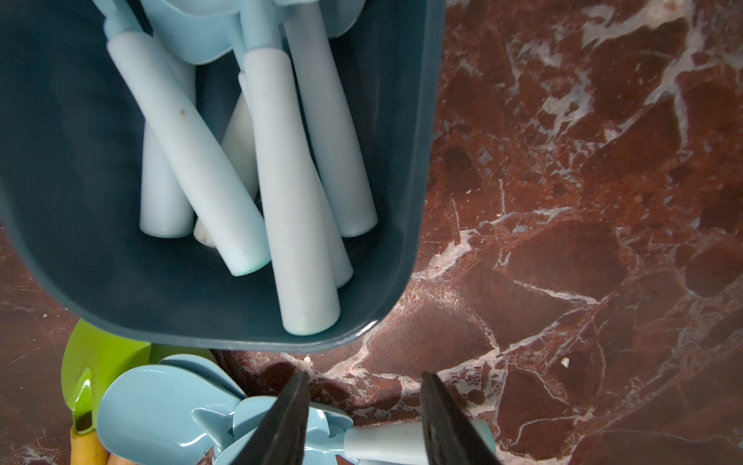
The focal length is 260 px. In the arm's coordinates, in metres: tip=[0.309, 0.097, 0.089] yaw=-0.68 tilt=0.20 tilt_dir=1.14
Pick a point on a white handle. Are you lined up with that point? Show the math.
White handle: at (210, 183)
Where the gripper would land: (372, 278)
Offset right in the picture ≈ -0.072 m
Offset up in the picture ≈ 0.063 m
Picture right, in the arm's axes = (cos(yaw), sin(yaw)) = (cos(-0.68), sin(-0.68)) = (0.778, -0.629)
Picture up, in the arm's axes = (-sin(yaw), cos(yaw)) = (0.629, 0.778)
Move = offset right × picture right + offset up × picture up = -0.072 × (0.778, -0.629) + 0.063 × (0.629, 0.778) = (-0.016, 0.094) m
Target = tip + move = (0.309, 0.097) + (-0.016, 0.094) = (0.293, 0.191) m
Distance to move = √((-0.016)² + 0.094²) = 0.095 m
Lined up (within 0.02 m)? 0.095 ≥ 0.02, so no
